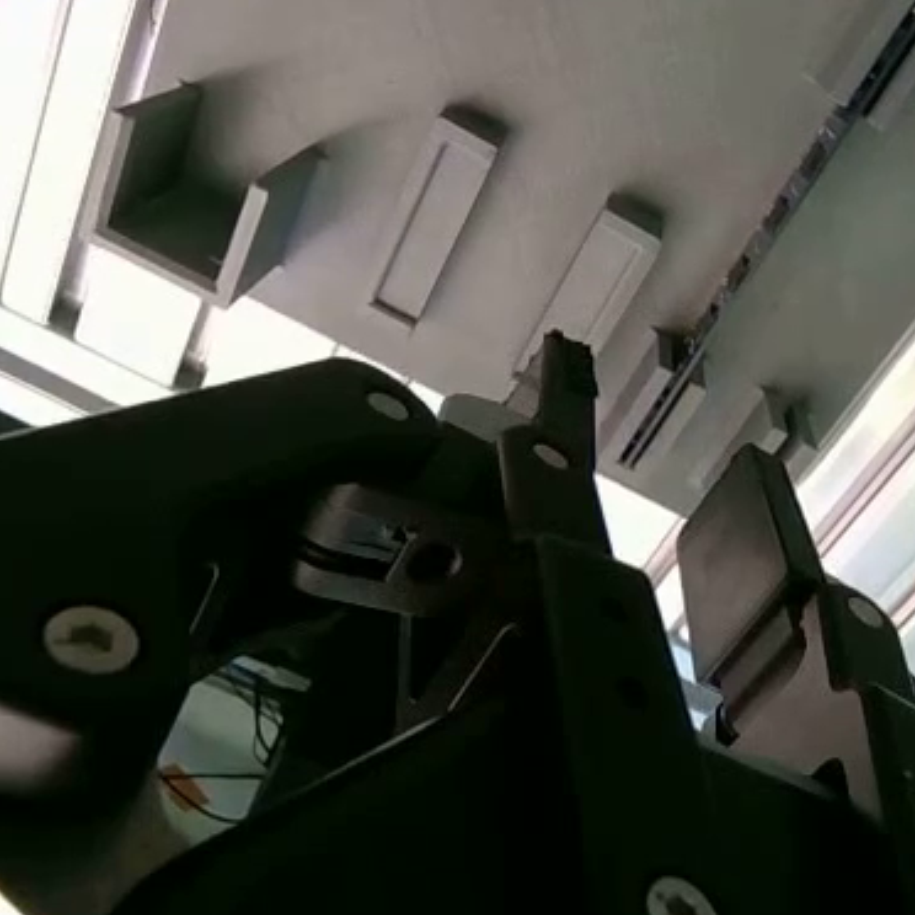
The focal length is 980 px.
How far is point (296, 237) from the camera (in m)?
0.267
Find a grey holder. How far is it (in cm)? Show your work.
Position in the image: (215, 237)
Edges: (103, 143), (290, 238)
Span in pixels = sqrt((290 - 103)**2 + (238 - 143)**2) = 210 px
Actual span ~ 4.9 cm
Depth = focal length * actual span / span in pixels = 980 * 4.9 / 210 = 22.9 cm
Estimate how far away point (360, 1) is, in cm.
23.4
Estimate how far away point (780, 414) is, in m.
0.273
